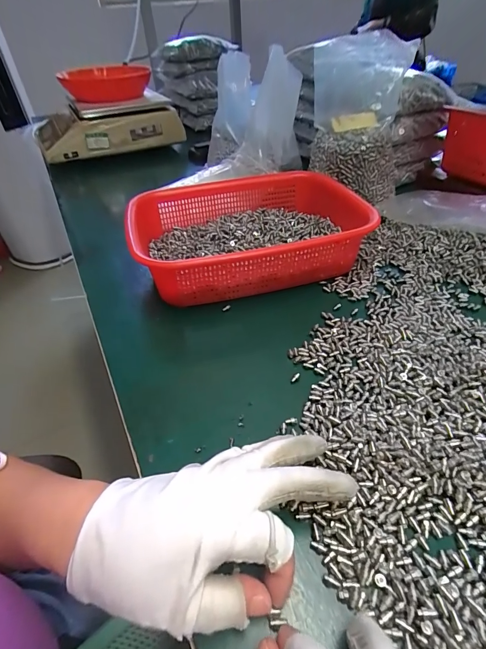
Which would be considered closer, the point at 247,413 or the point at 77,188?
the point at 247,413

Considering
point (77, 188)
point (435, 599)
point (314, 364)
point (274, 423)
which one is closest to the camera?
point (435, 599)

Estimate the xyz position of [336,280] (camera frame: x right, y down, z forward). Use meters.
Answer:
(0.114, -0.053, 0.418)

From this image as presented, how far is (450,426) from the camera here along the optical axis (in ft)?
0.867

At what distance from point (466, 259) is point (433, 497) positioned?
320 millimetres

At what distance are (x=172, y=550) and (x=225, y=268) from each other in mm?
261

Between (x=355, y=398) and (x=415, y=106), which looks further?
(x=415, y=106)

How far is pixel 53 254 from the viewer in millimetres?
1936

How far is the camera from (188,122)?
114.0cm

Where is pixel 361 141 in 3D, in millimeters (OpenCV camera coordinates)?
(167, -257, 483)

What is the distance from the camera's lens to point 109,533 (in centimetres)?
17.6

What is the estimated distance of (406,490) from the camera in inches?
9.03

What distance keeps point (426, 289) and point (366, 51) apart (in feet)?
1.149

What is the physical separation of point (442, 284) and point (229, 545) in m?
0.374

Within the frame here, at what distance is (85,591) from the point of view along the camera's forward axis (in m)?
0.173

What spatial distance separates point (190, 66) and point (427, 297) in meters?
1.185

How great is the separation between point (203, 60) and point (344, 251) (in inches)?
42.86

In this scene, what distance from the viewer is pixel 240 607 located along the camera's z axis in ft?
0.575

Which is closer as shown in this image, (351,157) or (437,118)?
(351,157)

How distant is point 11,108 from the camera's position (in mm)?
1920

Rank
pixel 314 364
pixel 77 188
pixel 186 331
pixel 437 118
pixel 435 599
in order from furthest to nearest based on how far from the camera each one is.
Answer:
pixel 77 188, pixel 437 118, pixel 186 331, pixel 314 364, pixel 435 599

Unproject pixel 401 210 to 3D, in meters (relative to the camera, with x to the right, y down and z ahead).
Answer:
(0.225, -0.161, 0.486)

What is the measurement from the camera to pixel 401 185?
2.041 ft
